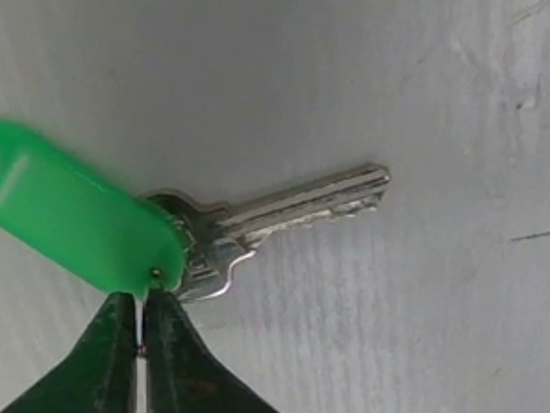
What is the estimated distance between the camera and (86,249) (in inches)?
5.99

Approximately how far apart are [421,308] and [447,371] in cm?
1.8

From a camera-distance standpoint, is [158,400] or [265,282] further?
[265,282]

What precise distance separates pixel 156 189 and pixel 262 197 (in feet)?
0.065

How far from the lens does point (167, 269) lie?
0.152 m

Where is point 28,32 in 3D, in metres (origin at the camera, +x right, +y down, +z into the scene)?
(-0.042, -0.030, 0.132)

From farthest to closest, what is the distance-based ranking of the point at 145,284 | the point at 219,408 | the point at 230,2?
the point at 145,284 > the point at 230,2 > the point at 219,408

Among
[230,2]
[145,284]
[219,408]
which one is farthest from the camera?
[145,284]

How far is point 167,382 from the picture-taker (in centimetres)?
9.6

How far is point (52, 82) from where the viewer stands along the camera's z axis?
138 mm

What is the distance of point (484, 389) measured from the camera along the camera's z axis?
0.571 ft

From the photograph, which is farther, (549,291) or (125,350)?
(549,291)

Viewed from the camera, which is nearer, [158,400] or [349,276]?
[158,400]

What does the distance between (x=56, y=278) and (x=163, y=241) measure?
0.105 ft

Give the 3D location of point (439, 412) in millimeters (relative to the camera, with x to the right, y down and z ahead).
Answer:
(35, 44, 180)

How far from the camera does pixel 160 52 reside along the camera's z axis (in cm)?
13.3

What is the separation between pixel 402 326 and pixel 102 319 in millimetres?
69

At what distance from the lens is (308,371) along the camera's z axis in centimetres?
17.6

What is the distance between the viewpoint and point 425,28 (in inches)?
5.02

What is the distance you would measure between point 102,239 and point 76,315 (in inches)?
1.19

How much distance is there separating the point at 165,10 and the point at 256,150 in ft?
0.098

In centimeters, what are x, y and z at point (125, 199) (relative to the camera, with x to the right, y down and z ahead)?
(-2.8, -0.1, 14.6)

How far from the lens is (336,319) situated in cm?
16.6
